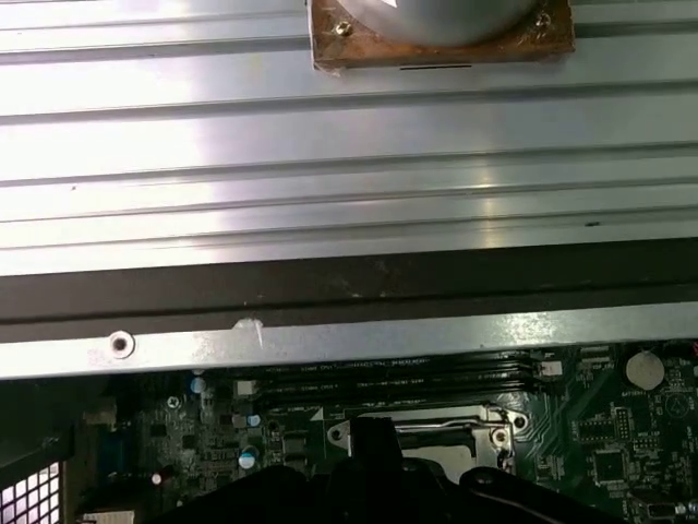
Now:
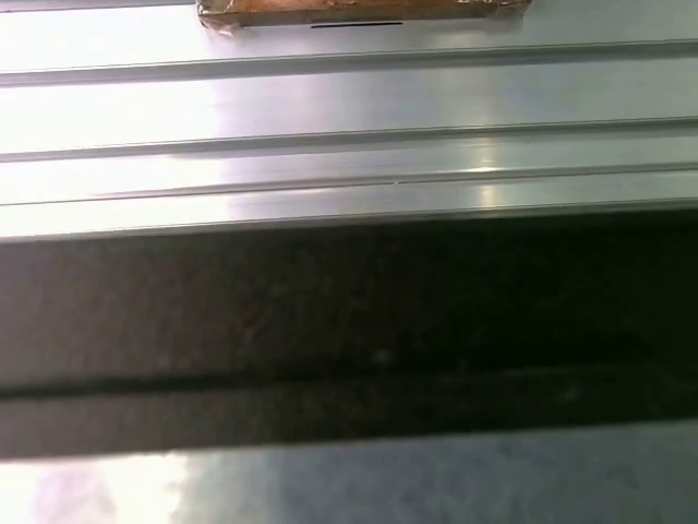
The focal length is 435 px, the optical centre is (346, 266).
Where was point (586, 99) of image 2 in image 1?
[614, 126]
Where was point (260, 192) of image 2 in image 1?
[362, 199]
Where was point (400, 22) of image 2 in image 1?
[470, 65]
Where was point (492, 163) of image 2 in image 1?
[541, 176]
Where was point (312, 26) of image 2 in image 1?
[400, 68]
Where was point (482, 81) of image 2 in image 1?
[533, 112]
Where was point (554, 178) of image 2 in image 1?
[589, 187]
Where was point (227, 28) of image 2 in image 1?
[336, 71]
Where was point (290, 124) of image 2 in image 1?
[385, 146]
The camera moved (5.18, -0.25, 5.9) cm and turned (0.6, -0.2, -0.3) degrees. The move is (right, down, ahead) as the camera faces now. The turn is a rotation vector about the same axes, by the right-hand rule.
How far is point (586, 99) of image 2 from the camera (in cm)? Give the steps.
Match in image 1: (614, 126)
Lens distortion: small
Corrected for the turn = (614, 126) rotated by (-0.6, 0.2, 0.3) degrees = (616, 132)
Shift in y = 132 - 99 = 33 px
Pixels from centre = 132 - 266 = -134 px
Depth = (focal length × move down - pixels from centre × move ahead) / shift = (435 × (-0.25) - (-134) × 5.9) / 33 = (-108.75 - (-790.6)) / 33 = 681.85 / 33 = 20.7 cm
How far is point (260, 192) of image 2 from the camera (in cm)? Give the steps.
Match in image 1: (362, 199)
Lens distortion: small
Corrected for the turn = (362, 199) rotated by (-0.6, 0.2, 0.3) degrees = (364, 204)
Shift in x = 364 - 260 = 104 px
Pixels from centre = 364 - 346 = 18 px
Depth = (focal length × move right - pixels from centre × move ahead) / shift = (435 × 5.18 - 18 × 5.9) / 104 = (2253.3 - 106.2) / 104 = 2147.1 / 104 = 20.6 cm
